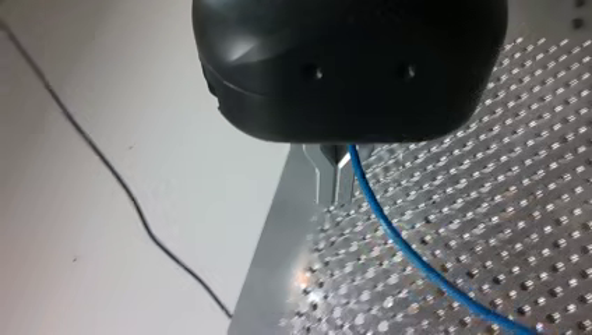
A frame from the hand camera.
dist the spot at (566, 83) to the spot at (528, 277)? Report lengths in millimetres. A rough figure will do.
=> 192
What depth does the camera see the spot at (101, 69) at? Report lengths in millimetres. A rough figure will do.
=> 638
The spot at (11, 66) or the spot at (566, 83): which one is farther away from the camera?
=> spot at (11, 66)
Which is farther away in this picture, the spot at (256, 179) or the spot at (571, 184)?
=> spot at (256, 179)
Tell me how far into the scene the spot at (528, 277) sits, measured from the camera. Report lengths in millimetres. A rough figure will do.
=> 335
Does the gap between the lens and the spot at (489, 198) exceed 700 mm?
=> No.
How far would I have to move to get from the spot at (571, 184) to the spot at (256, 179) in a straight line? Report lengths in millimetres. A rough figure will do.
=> 289
